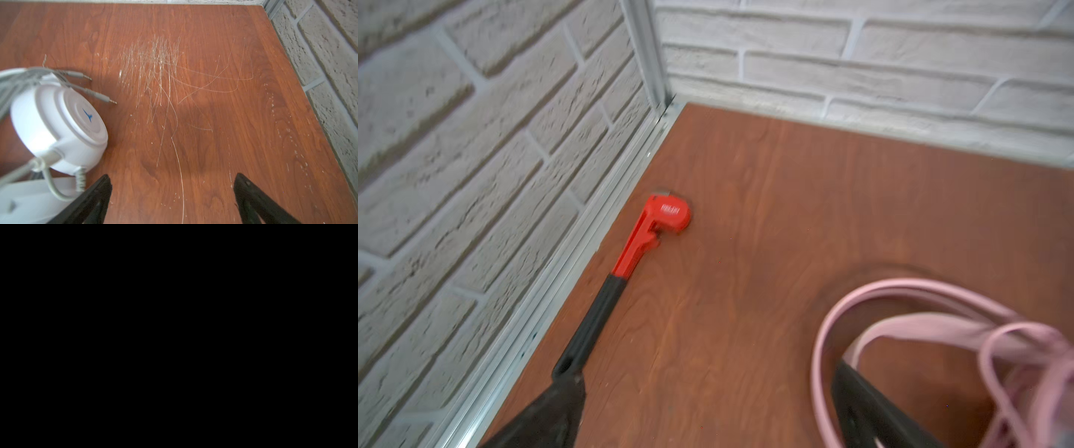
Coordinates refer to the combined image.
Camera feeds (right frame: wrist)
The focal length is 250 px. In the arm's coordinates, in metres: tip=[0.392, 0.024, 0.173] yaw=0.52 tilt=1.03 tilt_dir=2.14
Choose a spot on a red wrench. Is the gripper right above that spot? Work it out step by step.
Red wrench: at (667, 213)
Spot straight below the gripper: (723, 394)
Error right in the picture ≈ -0.060 m
Error up in the picture ≈ 0.179 m
Picture right, in the arm's axes = (cos(yaw), sin(yaw)) = (cos(0.52), sin(0.52)) = (0.868, 0.497)
Picture up, in the arm's axes = (-sin(yaw), cos(yaw)) = (-0.497, 0.868)
Move = error right * picture right + error up * picture up = -0.060 * (0.868, 0.497) + 0.179 * (-0.497, 0.868) = (-0.141, 0.126) m
Target = tip + move = (0.392, 0.024) + (-0.141, 0.126) = (0.251, 0.150) m
Distance to move = sqrt((-0.141)^2 + 0.126^2) = 0.189 m
Lined up (within 0.02 m)? 0.189 >= 0.02, so no
